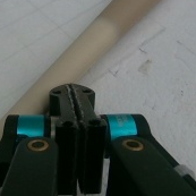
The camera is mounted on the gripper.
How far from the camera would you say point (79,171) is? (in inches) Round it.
Roughly 3 inches.
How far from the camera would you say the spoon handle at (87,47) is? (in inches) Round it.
Roughly 4 inches.
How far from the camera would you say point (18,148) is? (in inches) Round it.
Roughly 2 inches.
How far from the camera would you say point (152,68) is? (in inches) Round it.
Roughly 5 inches.
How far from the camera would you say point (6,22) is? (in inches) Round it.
Roughly 5 inches.
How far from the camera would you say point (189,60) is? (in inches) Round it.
Roughly 6 inches.
